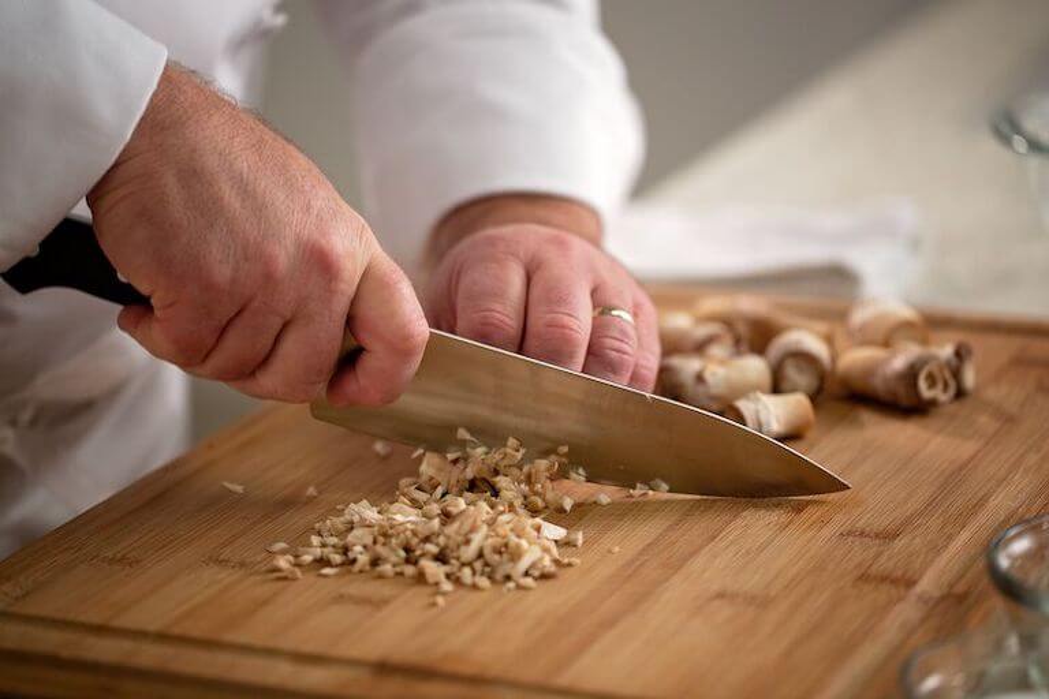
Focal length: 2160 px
Guess how far the chef's knife seen at (515,404) is from the lens. Reply in plain English.
77.9 cm.
Guess how far the minced mushroom pile seen at (451,524) is from the lens. Reply in plain English.
73.5 cm.
Guess how far point (542,11) is from the lens. Reply in plain English.
100.6 cm.
Guess how far point (568,329) is from the lens. Reply in plain English.
78.8 cm.
